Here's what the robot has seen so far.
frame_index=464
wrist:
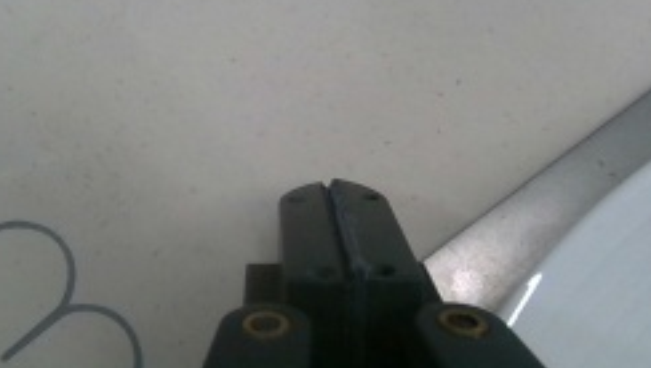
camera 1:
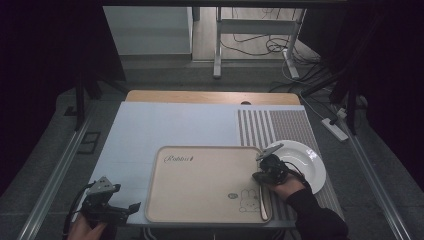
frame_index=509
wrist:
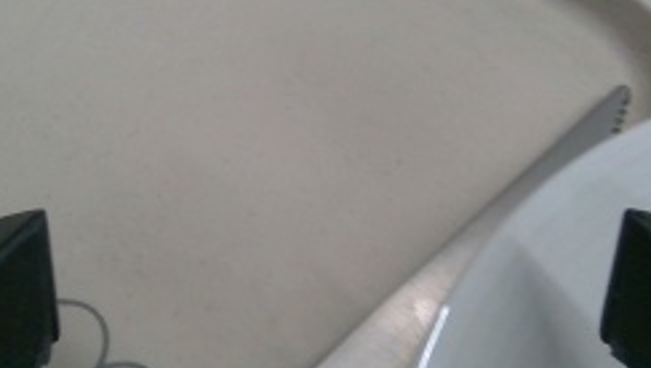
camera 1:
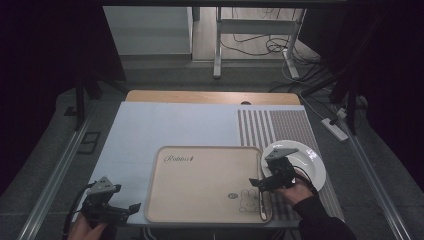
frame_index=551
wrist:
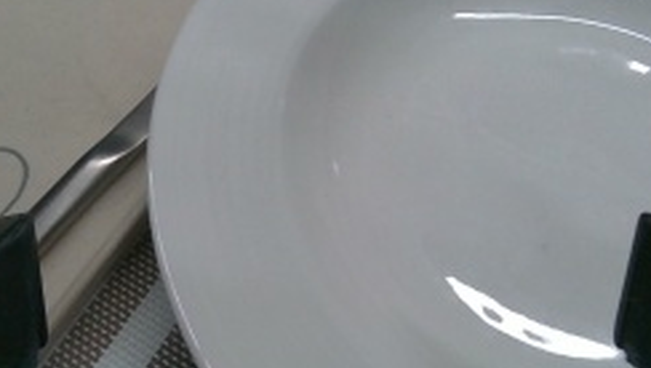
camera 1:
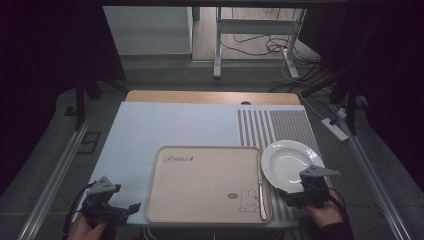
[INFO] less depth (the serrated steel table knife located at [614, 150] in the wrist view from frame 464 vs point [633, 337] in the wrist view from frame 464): point [633, 337] in the wrist view from frame 464
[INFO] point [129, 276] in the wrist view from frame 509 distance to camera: 142 mm
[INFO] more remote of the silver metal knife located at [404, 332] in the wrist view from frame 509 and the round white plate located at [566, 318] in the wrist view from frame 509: the silver metal knife
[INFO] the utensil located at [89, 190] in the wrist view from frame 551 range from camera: 159 mm
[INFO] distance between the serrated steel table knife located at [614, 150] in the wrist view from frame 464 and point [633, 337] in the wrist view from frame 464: 48 mm
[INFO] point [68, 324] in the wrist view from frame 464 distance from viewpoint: 109 mm
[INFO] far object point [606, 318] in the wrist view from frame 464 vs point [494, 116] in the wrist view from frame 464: point [494, 116] in the wrist view from frame 464
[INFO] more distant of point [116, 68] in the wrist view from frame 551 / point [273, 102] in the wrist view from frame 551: point [116, 68] in the wrist view from frame 551
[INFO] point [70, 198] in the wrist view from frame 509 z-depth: 151 mm
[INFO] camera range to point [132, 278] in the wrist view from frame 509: 142 mm
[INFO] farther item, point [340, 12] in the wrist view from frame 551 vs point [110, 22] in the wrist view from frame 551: point [110, 22] in the wrist view from frame 551
